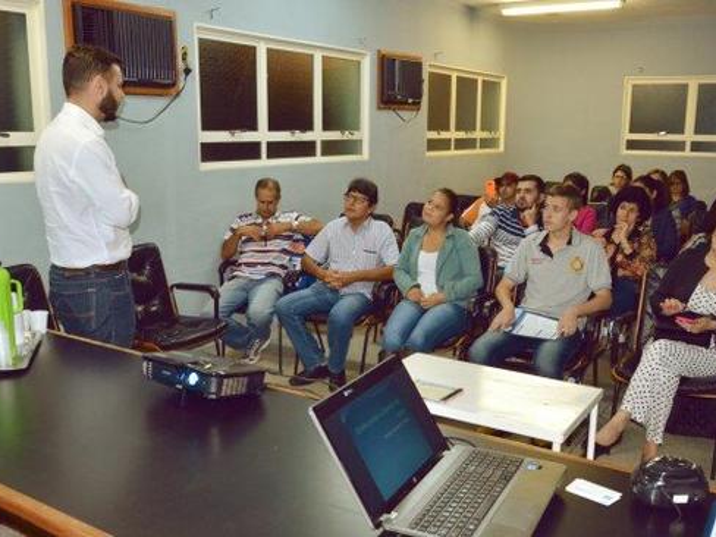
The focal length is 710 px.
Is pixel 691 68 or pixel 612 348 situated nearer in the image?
pixel 612 348

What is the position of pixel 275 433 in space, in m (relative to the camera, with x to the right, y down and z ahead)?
(-0.19, 0.37, 1.59)

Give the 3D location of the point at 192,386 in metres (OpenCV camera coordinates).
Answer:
(-0.40, 0.29, 1.73)

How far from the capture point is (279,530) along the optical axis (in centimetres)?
121

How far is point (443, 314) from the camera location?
12.0 feet

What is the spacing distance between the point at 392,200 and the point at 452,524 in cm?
578

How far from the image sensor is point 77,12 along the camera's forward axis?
3.76m

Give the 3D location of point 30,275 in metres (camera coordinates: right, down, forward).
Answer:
(-1.37, 0.03, 3.00)

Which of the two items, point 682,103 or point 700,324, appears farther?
point 682,103

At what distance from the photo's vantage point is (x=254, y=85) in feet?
17.1

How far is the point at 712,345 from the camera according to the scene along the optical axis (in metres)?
3.09

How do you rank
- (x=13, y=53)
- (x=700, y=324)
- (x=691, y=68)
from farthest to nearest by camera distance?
(x=691, y=68) > (x=13, y=53) > (x=700, y=324)

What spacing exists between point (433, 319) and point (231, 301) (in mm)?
1379

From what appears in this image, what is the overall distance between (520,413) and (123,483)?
51.4 inches

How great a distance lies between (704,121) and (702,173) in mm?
646

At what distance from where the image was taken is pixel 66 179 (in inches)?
97.3

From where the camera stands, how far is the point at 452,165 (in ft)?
26.1

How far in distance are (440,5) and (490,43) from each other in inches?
55.5

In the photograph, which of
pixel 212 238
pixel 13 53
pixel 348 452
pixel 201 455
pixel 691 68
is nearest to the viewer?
pixel 348 452

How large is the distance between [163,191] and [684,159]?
6.55 metres

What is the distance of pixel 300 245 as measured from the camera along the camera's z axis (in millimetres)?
4685

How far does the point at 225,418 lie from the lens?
1671 mm

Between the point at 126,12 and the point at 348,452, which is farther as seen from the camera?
the point at 126,12
